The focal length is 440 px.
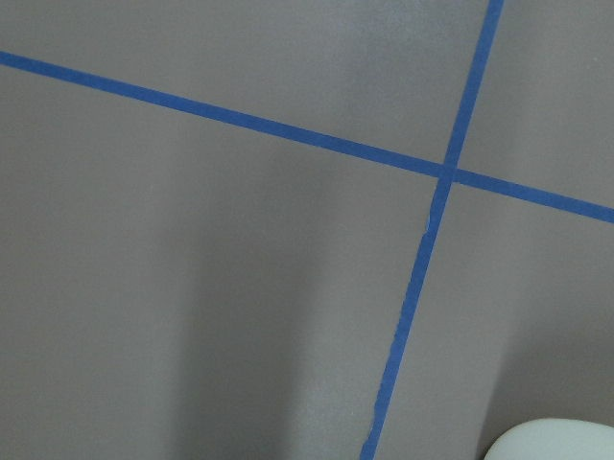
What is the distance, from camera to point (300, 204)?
327 mm

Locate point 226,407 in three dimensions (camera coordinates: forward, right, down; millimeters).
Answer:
(334, -61, 135)

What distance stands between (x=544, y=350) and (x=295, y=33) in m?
0.292

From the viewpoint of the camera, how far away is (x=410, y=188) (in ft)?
1.056

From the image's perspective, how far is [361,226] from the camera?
325mm

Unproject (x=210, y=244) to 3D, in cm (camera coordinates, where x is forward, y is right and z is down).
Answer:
(33.2, -7.3, 1.2)

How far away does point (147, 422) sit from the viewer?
1.110 ft

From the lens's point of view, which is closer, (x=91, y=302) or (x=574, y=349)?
(x=574, y=349)

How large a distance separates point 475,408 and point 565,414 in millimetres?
64

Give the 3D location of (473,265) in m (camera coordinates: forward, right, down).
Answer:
(0.320, 0.119, 0.027)

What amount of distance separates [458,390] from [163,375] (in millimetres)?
219

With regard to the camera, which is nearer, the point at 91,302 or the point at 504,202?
the point at 504,202

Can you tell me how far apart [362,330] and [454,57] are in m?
0.209

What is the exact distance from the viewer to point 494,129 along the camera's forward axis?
0.317m

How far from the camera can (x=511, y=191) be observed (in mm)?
317

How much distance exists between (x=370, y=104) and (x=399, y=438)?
0.246m

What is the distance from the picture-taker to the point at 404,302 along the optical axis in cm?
32.4

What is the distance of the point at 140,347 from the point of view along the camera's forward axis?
337 mm

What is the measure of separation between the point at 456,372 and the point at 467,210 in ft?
0.387

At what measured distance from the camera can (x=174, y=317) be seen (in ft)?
1.100
